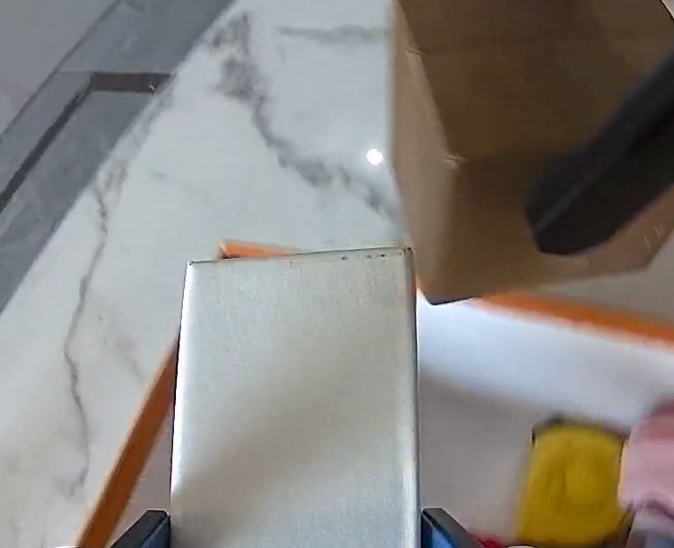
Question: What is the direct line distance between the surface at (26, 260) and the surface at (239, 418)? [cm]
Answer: 128.6 cm

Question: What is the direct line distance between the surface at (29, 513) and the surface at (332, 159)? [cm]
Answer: 30.5 cm

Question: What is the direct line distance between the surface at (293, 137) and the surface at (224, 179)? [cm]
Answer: 5.9 cm

